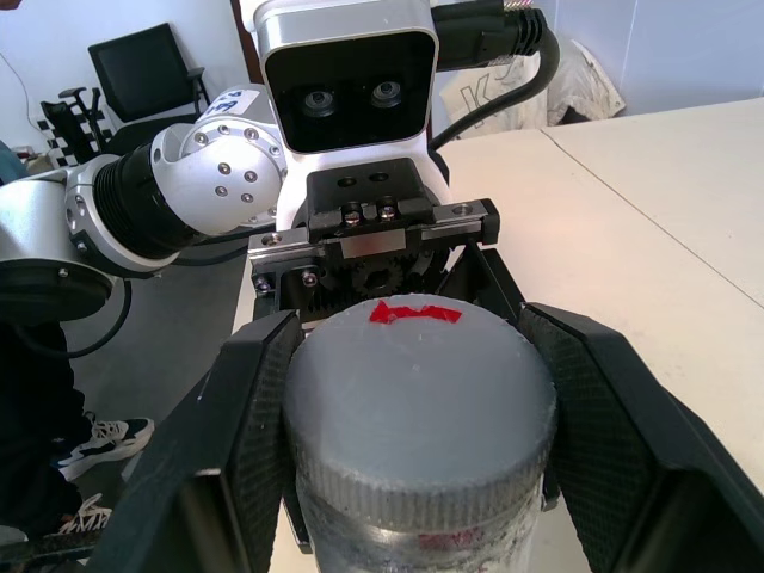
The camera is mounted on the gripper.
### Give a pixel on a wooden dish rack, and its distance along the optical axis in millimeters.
I can't tell, because I don't see any wooden dish rack.

